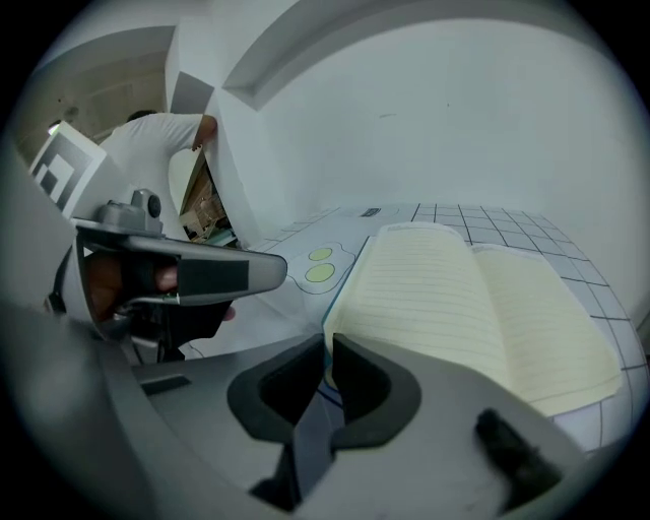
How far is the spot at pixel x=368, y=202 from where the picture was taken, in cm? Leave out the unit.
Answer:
52.6
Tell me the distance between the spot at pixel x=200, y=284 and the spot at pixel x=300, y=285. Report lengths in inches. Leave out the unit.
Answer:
5.9
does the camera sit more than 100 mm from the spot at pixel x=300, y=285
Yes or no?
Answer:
Yes.
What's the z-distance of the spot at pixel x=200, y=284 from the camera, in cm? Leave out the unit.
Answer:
6.8
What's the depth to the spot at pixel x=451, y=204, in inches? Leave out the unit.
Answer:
14.2
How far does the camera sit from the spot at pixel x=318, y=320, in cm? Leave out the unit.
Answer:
15.3
